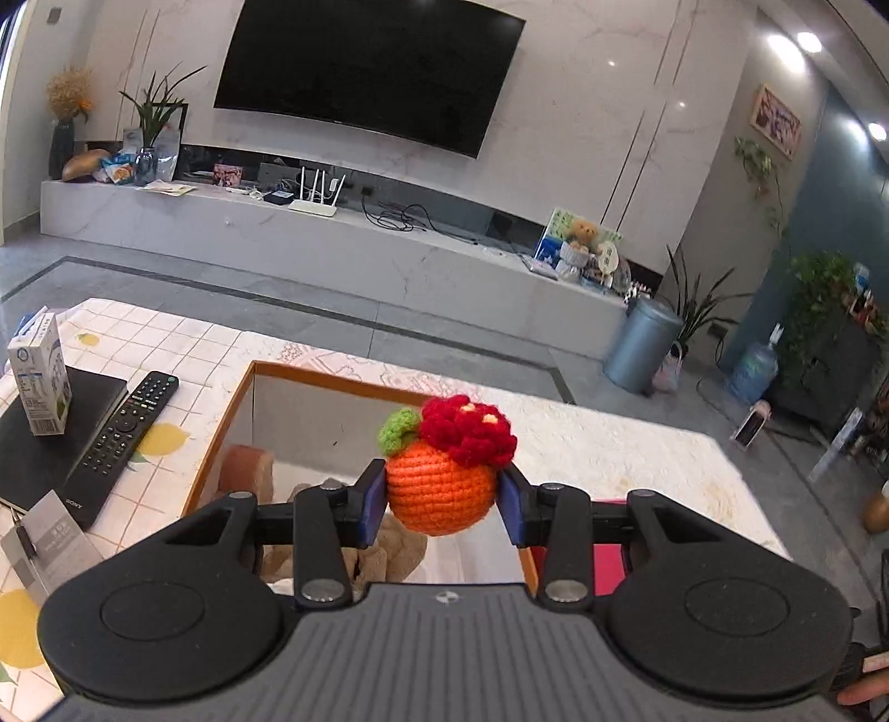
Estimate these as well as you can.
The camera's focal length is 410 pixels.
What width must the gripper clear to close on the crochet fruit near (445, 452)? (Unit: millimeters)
About 42 mm

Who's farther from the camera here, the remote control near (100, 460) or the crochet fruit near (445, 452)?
The remote control

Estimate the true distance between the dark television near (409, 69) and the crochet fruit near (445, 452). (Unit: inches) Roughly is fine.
About 69 in

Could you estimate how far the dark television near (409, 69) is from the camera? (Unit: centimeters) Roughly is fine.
About 134 cm

